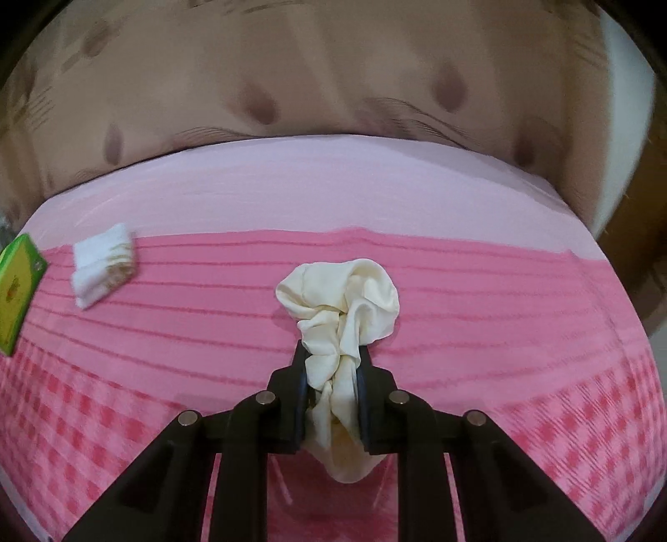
Euclidean distance the spot at <174, 367> to the cream cloth at <340, 300>: 9.9 cm.
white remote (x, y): Can't see any white remote.
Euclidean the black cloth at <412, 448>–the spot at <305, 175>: Not found.
